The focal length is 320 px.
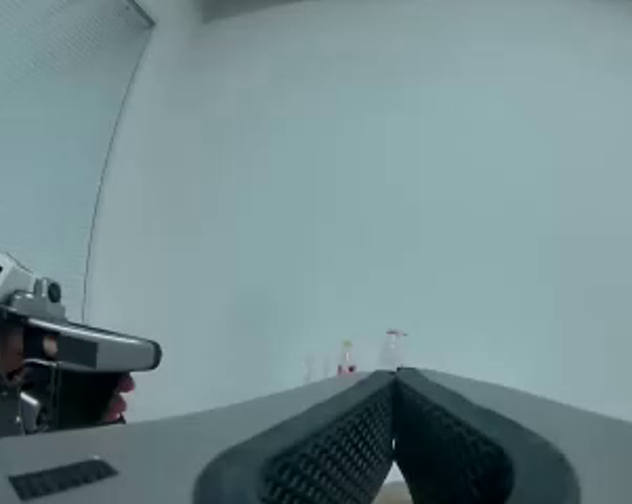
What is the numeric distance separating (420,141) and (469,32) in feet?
2.101

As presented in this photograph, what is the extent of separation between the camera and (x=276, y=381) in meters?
1.210

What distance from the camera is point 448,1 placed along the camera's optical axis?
3.895 feet

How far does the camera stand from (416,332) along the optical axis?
1.082 m

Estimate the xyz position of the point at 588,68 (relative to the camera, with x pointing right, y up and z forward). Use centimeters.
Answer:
(119.7, 83.0, 93.4)

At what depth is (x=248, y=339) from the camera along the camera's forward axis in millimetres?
1260

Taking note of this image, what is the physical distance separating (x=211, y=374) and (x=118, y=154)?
3.248ft

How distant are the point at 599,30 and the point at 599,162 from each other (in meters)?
0.786

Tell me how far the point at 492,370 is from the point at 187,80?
1960 mm

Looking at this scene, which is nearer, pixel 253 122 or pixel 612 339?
pixel 612 339

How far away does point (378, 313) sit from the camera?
1.130m

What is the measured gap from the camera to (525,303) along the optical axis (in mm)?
967

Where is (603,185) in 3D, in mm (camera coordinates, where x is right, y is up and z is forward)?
(1111, 239, 892)

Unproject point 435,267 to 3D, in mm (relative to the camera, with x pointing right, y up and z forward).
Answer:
(425, -63, 1086)

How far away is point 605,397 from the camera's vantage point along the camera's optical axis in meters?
0.821

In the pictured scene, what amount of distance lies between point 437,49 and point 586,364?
4.813 feet

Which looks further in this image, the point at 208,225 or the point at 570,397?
the point at 208,225

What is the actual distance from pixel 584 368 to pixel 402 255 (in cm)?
81.6

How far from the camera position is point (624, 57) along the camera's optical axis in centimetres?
86.8

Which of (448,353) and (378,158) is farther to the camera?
(378,158)

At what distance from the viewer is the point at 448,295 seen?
3.481 ft
